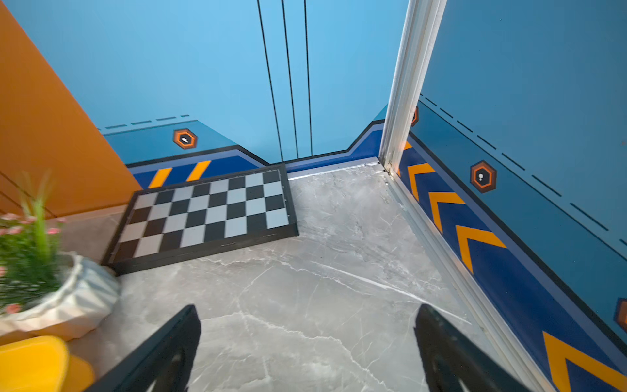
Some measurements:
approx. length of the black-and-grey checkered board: 0.310m
